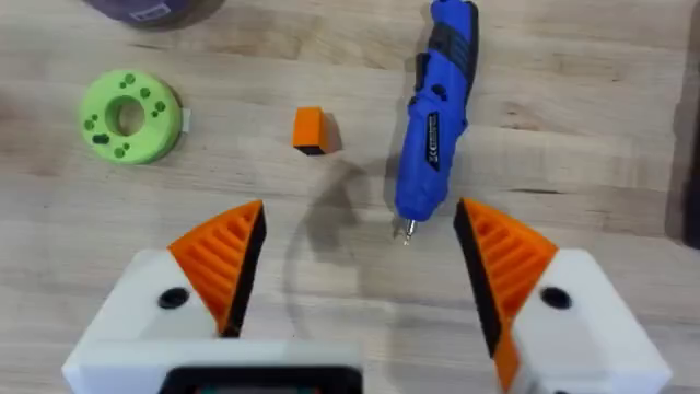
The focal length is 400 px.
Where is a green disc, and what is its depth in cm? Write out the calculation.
Pixel: (123, 87)
Endpoints: (80, 117), (181, 117)
Size in pixels = 181 - 80 = 101 px
Physical size ≈ 9.1 cm
Distance from the camera = focal length × physical size / size in pixels = 400 × 9.1 / 101 = 36.0 cm
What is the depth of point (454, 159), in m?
0.39
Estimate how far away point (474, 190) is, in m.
0.39
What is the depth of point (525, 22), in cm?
38.8
